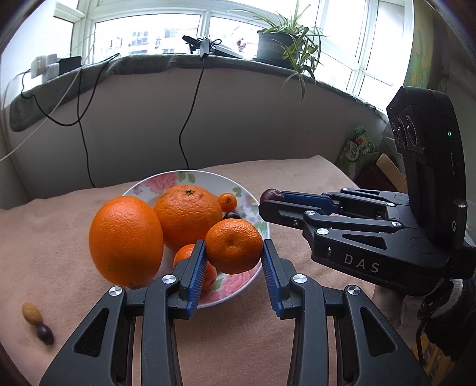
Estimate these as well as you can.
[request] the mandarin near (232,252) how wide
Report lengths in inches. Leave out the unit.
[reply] 1.4
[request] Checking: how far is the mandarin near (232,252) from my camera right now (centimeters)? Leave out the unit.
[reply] 10.1
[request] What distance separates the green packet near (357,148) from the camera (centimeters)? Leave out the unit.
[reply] 63.5
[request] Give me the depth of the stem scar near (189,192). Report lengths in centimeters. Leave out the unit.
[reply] 17.2
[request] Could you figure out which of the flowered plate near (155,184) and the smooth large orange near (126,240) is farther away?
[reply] flowered plate
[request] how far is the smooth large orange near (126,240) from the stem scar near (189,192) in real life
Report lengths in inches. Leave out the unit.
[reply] 3.2
